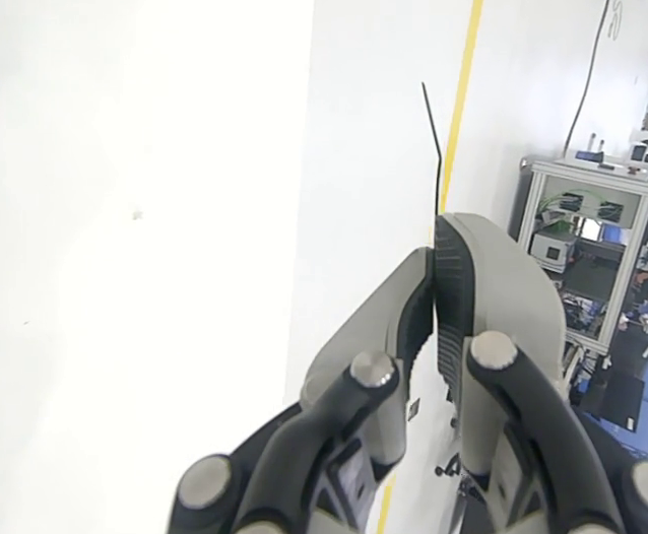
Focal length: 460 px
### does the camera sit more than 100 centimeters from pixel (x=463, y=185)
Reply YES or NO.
YES

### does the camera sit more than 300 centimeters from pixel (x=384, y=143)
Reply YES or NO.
NO

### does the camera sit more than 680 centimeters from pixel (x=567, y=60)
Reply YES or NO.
NO

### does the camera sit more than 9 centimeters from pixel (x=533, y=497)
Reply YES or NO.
NO

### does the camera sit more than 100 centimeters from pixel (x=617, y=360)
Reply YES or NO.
YES

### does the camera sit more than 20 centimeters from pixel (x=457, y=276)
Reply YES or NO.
NO

